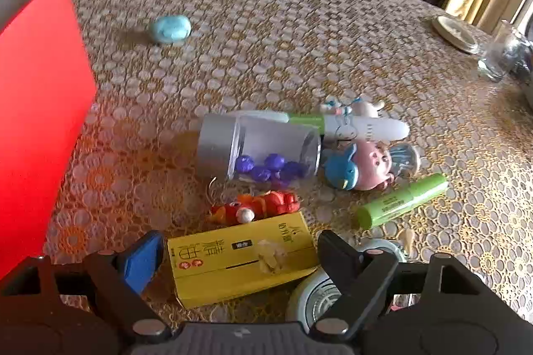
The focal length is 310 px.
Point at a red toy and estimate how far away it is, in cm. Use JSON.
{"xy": [247, 209], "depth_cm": 15.2}
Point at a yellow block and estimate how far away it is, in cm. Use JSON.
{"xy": [233, 261], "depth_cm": 13.8}
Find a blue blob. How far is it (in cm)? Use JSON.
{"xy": [171, 28], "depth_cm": 25.7}
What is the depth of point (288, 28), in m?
0.30
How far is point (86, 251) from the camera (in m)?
0.16
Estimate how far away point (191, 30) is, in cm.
28.9
